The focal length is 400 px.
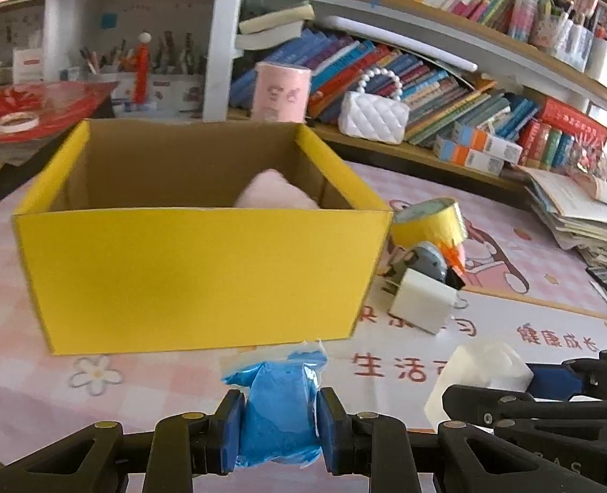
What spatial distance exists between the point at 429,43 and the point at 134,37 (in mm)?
704

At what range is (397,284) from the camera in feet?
1.17

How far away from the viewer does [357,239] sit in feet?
0.89

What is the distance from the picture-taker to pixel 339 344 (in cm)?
31.5

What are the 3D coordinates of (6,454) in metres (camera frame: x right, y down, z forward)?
(-0.185, 0.122, 0.170)

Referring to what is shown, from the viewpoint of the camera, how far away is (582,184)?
2.083 feet

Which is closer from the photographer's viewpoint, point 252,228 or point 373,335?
point 252,228

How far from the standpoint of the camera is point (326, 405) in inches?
4.43

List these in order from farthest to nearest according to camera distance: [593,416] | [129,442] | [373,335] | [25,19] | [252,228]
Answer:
[25,19], [373,335], [252,228], [593,416], [129,442]

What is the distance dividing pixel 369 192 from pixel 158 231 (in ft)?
0.50

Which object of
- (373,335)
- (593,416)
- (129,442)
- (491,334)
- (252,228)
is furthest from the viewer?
(491,334)

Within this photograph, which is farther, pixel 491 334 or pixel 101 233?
pixel 491 334

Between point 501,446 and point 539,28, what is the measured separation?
2.735ft

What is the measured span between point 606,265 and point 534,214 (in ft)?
0.65

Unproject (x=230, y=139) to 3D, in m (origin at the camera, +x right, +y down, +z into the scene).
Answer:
(-0.076, -0.116, 0.411)

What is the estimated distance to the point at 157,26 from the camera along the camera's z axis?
2.792ft

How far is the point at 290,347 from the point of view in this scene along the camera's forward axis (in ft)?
0.99

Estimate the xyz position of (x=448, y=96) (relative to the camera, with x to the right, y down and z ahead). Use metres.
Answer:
(0.295, -0.314, 0.740)

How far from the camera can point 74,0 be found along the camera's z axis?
687 mm

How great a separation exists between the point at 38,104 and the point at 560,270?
0.95m

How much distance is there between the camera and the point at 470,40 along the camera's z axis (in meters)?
0.71

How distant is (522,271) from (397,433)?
50.8 centimetres

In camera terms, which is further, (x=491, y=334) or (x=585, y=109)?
(x=585, y=109)
